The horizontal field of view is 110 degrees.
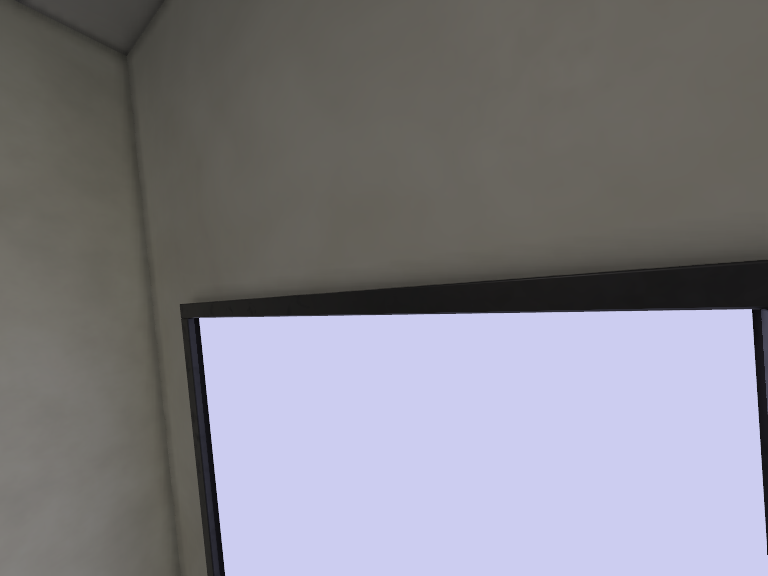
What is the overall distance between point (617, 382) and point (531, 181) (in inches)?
9.64

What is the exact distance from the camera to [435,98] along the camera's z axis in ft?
1.26

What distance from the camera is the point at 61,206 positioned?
783mm

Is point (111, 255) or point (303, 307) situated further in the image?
point (111, 255)

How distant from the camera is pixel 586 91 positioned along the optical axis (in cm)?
29.6

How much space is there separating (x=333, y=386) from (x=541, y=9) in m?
0.61

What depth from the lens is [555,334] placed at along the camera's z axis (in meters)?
0.32

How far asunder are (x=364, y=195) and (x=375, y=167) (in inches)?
1.85

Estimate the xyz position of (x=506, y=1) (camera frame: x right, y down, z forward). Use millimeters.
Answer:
(149, -349, 330)

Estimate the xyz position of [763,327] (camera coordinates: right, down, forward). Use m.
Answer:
(0.320, 0.033, 0.229)

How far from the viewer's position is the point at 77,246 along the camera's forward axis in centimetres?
80.4

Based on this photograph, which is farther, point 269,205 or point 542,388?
point 269,205

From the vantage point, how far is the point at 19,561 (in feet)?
2.25

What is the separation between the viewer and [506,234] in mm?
346

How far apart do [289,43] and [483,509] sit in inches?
33.72

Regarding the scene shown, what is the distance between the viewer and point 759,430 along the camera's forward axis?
243 mm

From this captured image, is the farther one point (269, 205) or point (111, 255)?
point (111, 255)

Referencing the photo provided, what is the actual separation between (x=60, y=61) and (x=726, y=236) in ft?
4.97

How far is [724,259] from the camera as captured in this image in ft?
0.82

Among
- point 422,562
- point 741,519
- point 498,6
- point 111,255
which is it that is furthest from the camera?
point 111,255

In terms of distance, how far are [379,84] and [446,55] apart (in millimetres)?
109

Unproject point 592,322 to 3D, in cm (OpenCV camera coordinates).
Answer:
(23.1, 3.8, 30.1)

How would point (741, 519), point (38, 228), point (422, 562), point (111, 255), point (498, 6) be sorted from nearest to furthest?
point (741, 519) → point (498, 6) → point (422, 562) → point (38, 228) → point (111, 255)
